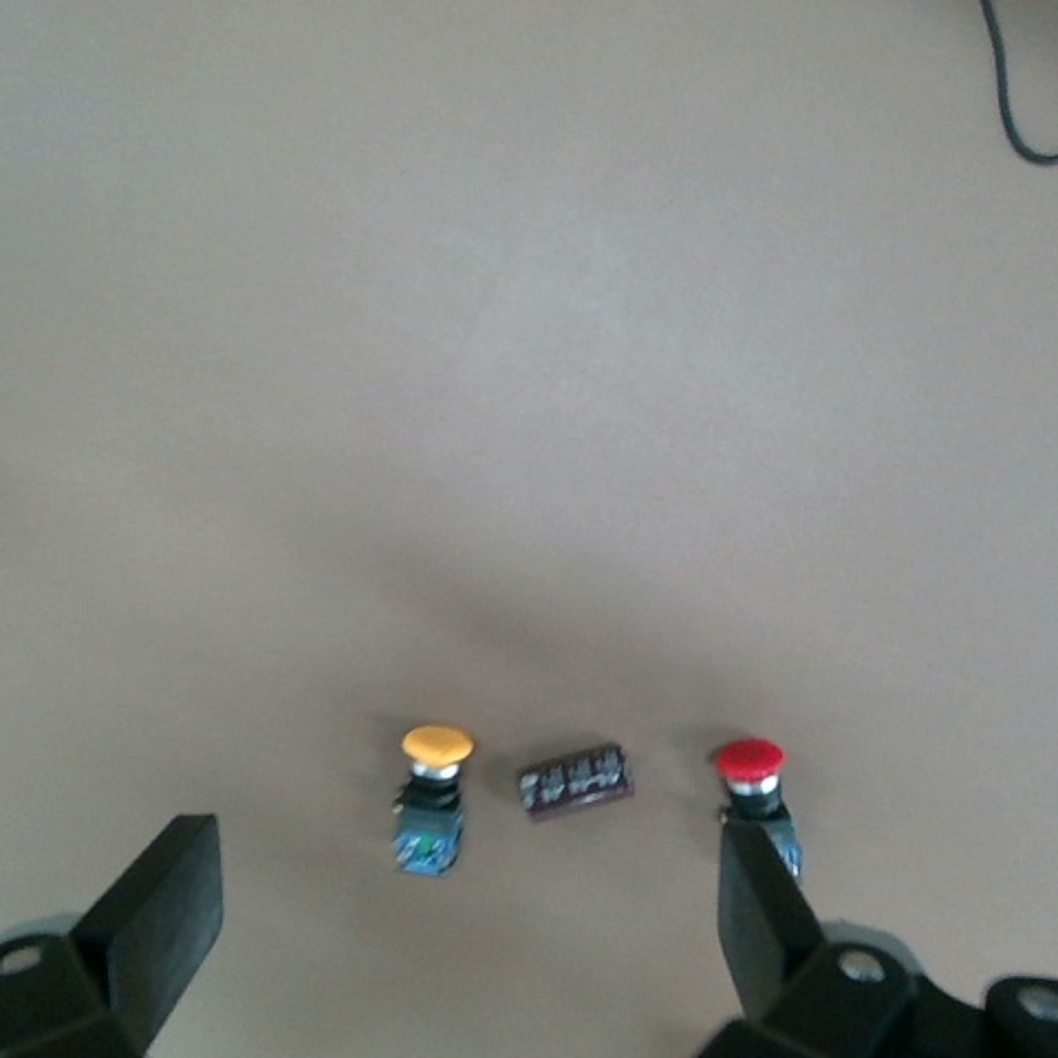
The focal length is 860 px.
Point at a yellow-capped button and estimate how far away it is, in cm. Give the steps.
Location: (437, 748)
Edges: (402, 747), (472, 747)
Size in the image = 472 − 402 = 70 px
Actual size ≈ 4.0 cm
Depth = focal length × actual size / size in the image = 860 × 4.0 / 70 = 49.1 cm
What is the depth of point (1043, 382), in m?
0.47
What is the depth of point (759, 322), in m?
0.48
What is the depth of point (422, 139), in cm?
47.4
